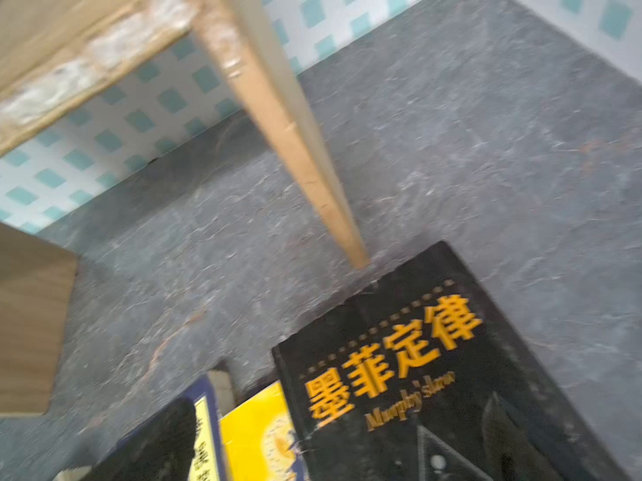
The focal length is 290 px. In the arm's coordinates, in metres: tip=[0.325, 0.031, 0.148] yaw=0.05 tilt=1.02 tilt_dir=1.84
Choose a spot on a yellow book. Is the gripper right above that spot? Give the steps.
Yellow book: pixel (268, 472)
Where the gripper would land: (390, 421)
Error right in the image ~ -0.088 m
Error up in the image ~ -0.027 m
Image right, in the arm's axes = (cos(yaw), sin(yaw)) = (cos(0.05), sin(0.05)) = (0.999, 0.050)
Image up, in the arm's axes = (-sin(yaw), cos(yaw)) = (-0.050, 0.999)
Move = error right * image right + error up * image up = -0.088 * (0.999, 0.050) + (-0.027) * (-0.050, 0.999) = (-0.087, -0.031) m
New position = tip + move = (0.325, 0.031) + (-0.087, -0.031) = (0.238, 0.000) m
Length of the move = sqrt((-0.087)**2 + (-0.031)**2) = 0.092 m
Lined up (within 0.02 m)? 0.092 >= 0.02, so no
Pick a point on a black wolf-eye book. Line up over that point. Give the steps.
Black wolf-eye book: pixel (394, 372)
Where the gripper would land: (390, 421)
Error right in the image ~ 0.005 m
Error up in the image ~ 0.026 m
Image right, in the arm's axes = (cos(yaw), sin(yaw)) = (cos(0.05), sin(0.05)) = (0.999, 0.050)
Image up, in the arm's axes = (-sin(yaw), cos(yaw)) = (-0.050, 0.999)
Move = error right * image right + error up * image up = 0.005 * (0.999, 0.050) + 0.026 * (-0.050, 0.999) = (0.004, 0.026) m
New position = tip + move = (0.325, 0.031) + (0.004, 0.026) = (0.329, 0.057) m
Length of the move = sqrt(0.004**2 + 0.026**2) = 0.026 m
Lined up to begin with (within 0.02 m)? 0.026 >= 0.02, so no
